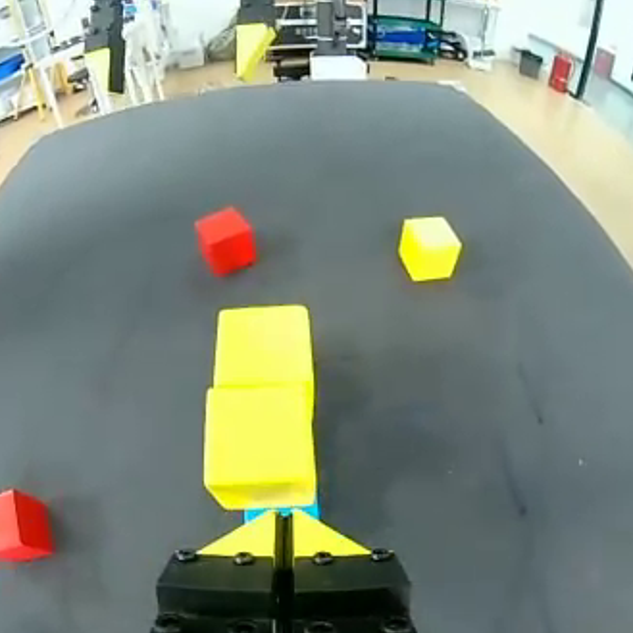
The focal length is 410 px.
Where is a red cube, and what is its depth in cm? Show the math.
Location: (224, 235)
Edge pixels: (201, 250), (252, 232)
Apparent span = √((252 - 201)² + (250 - 232)²) = 54 px
Real span ≈ 3.5 cm
Distance from the camera = focal length × real span / apparent span = 410 × 3.5 / 54 = 26.6 cm
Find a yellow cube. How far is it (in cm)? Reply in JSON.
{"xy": [430, 247], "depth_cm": 24.2}
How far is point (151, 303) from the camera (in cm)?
26.0
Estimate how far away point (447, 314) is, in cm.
24.7
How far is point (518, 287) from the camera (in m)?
0.259
